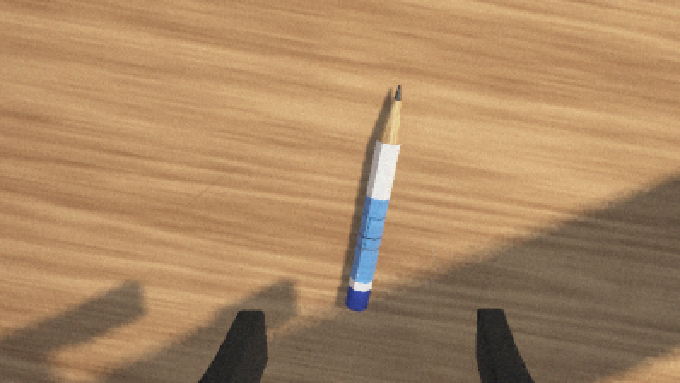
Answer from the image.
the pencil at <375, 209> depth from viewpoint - 0.26 m
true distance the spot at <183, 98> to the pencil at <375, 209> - 0.10 m
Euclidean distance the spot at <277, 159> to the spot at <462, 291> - 0.11 m
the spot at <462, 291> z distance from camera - 0.28 m
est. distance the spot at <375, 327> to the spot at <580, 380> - 0.10 m
